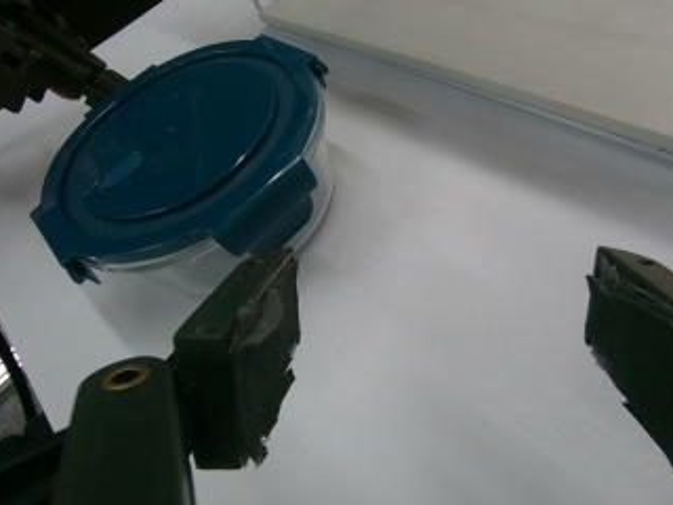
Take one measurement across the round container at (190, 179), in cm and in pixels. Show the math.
Real span ≈ 13.7 cm
Edge pixels: (46, 241), (323, 109)
Span in pixels = √((323 - 46)² + (241 - 109)²) = 307 px
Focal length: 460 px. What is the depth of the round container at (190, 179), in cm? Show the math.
Distance from the camera = focal length × real span / span in pixels = 460 × 13.7 / 307 = 20.5 cm
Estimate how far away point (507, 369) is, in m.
0.194
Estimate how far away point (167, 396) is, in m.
0.063
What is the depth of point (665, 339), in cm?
7.7
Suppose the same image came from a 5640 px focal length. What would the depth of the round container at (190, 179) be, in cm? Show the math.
Distance from the camera = focal length × real span / span in pixels = 5640 × 13.7 / 307 = 251.7 cm
